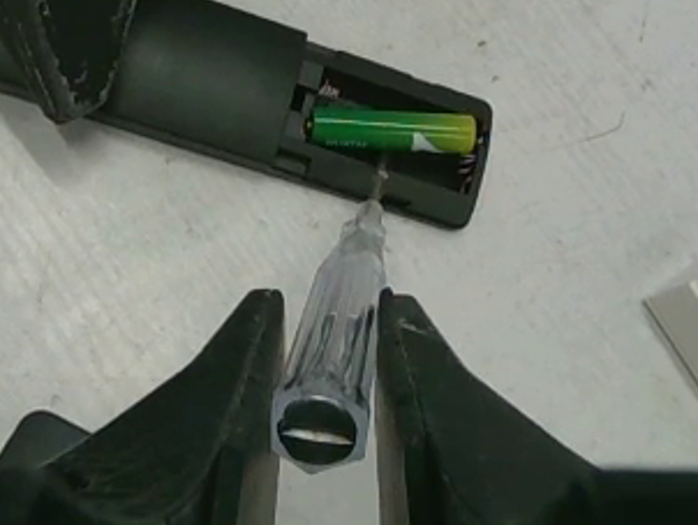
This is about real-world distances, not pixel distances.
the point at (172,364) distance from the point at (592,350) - 11 cm
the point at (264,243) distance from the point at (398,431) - 14 cm
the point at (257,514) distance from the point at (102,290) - 14 cm
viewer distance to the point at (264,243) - 23 cm
